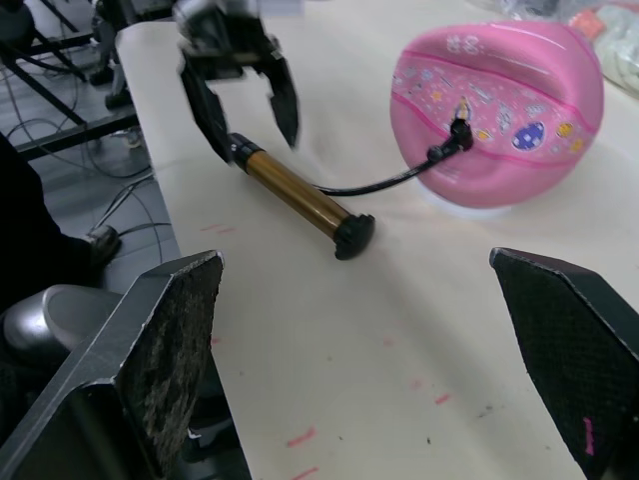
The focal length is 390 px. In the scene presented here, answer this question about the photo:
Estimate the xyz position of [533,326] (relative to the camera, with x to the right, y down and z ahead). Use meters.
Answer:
(0.046, 0.020, 0.083)

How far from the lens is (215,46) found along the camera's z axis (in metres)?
0.30

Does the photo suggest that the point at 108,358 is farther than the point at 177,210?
No

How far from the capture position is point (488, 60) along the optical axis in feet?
0.98

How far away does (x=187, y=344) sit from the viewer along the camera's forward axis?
0.08 m

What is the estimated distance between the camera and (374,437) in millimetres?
244

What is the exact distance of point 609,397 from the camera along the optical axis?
6.2 centimetres

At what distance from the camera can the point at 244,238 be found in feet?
1.16

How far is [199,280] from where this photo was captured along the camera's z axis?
85 mm

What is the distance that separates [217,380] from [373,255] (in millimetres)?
161

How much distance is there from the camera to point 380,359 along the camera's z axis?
27.4 cm

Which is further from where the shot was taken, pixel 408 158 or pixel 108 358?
pixel 408 158

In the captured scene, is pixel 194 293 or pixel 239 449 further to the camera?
pixel 239 449

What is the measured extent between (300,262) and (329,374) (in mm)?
101

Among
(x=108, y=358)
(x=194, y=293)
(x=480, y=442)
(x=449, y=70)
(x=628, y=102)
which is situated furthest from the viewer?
(x=628, y=102)

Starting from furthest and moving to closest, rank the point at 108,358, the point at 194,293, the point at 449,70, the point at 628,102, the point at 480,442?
the point at 628,102, the point at 449,70, the point at 480,442, the point at 194,293, the point at 108,358

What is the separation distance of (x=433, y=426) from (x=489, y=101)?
9.71 inches

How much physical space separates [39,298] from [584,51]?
1.675 ft

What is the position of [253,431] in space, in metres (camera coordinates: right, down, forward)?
(-0.044, 0.127, 0.249)

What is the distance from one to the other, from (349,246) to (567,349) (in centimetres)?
24.5

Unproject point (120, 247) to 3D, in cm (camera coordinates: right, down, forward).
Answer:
(-70.0, 4.0, 134.3)

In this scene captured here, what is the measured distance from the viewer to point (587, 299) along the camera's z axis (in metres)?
0.07

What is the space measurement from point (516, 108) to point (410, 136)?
8.4 cm
